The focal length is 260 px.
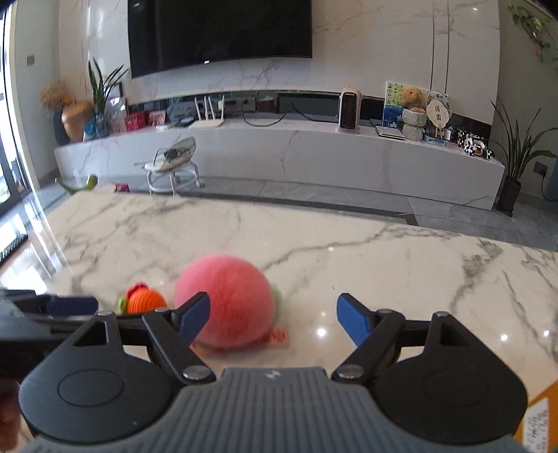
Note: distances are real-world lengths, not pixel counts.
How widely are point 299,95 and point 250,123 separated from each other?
1.155 ft

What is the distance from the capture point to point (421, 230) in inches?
14.19

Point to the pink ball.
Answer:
[227,299]

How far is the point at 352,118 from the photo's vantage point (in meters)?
1.151

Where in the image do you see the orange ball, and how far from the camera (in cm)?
(144,301), 21.5 cm

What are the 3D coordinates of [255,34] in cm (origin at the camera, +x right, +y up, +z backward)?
(-10.6, 109.0, -110.6)

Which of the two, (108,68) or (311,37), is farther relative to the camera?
(108,68)

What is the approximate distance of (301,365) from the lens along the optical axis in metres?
0.205

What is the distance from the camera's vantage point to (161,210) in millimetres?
421

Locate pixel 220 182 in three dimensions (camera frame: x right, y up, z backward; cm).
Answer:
(-31.9, 30.8, -147.4)

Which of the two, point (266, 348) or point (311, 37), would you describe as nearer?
point (266, 348)

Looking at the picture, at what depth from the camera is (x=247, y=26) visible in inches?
42.59

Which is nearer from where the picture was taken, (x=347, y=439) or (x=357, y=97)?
(x=347, y=439)

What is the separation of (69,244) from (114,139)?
5.105 feet

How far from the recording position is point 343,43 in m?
1.125

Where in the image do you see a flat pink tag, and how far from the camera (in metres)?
(277, 337), 0.226 metres

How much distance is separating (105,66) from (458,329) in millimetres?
2360

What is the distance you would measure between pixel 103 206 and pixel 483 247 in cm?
69.9

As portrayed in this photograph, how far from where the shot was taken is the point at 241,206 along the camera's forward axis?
422mm

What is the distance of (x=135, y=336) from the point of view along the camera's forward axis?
3.15 inches
